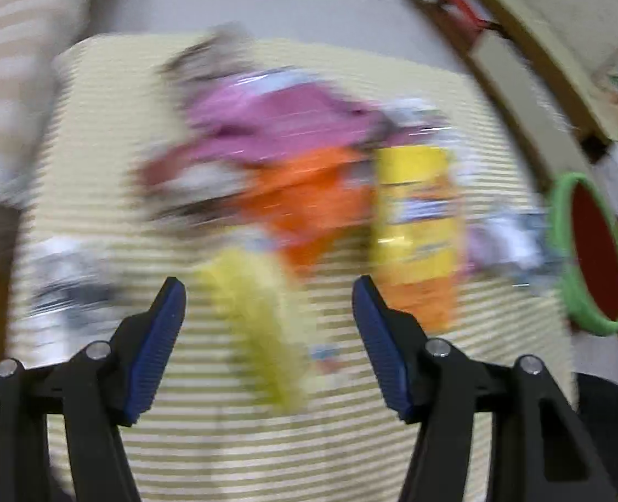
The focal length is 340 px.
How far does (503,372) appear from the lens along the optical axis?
0.07m

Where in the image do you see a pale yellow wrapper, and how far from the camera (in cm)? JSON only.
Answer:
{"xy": [262, 324], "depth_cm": 19.7}

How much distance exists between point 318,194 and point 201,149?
3.07 inches

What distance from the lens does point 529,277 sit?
29.1cm

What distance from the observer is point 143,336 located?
3.15 inches

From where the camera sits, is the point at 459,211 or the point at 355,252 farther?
the point at 355,252

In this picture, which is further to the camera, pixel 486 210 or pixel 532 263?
pixel 486 210

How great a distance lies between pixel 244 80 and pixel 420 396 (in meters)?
0.21

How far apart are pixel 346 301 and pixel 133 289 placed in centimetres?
15.1

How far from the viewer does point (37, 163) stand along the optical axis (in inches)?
12.65

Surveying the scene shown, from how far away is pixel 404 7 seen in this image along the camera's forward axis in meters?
1.41

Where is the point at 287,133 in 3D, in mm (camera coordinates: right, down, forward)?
(-14, -76, 210)

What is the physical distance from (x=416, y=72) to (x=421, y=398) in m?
0.43

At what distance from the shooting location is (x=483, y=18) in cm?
105.5

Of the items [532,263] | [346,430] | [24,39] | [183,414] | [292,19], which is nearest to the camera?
[183,414]

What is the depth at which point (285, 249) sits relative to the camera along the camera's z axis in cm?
21.3

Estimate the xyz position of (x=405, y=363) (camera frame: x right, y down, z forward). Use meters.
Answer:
(0.024, 0.028, 0.078)

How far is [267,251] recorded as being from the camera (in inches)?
8.22
